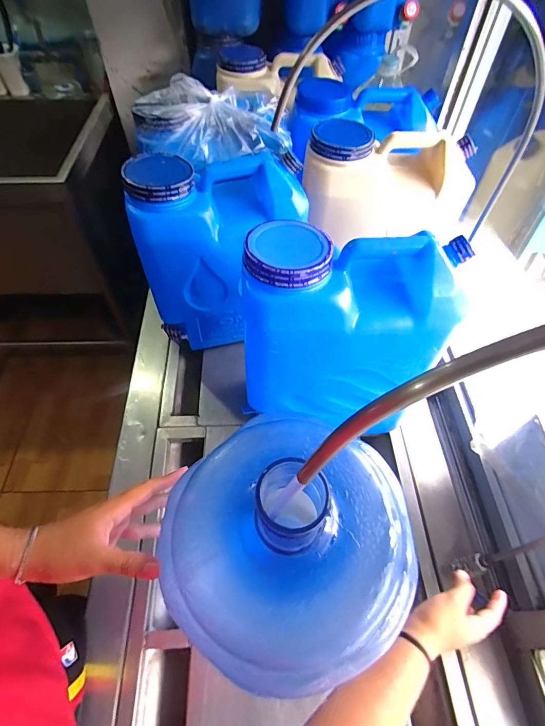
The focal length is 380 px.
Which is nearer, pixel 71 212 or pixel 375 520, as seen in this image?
pixel 375 520

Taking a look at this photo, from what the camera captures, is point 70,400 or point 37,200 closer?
point 37,200

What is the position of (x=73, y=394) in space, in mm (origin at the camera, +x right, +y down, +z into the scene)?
(-929, 145, 1769)

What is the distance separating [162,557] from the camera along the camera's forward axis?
1.163ft

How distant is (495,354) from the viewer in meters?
0.137

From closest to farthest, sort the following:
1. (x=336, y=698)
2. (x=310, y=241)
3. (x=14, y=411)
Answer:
(x=336, y=698), (x=310, y=241), (x=14, y=411)

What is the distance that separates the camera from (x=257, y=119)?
79.5 cm

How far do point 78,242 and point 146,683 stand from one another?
1.575 meters

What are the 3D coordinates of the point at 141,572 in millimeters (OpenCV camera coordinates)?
(-119, 191, 343)

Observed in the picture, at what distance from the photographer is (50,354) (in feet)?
5.883

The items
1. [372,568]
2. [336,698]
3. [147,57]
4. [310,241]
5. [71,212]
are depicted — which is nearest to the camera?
[372,568]

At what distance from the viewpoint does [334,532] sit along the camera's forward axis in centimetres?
33.5

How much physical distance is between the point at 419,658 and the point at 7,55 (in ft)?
6.297

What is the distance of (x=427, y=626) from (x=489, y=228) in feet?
4.223

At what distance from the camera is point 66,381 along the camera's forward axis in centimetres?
177.6

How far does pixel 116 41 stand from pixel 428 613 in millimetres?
1662

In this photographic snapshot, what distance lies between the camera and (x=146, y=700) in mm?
609

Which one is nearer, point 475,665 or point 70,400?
point 475,665

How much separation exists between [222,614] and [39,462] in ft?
4.777

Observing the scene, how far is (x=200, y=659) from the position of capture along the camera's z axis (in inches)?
24.26

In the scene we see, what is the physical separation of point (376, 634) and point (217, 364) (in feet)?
2.244

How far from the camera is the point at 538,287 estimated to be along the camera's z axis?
168.2 centimetres

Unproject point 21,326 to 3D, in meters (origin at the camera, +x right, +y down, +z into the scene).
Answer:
(-1.243, -0.181, 1.872)
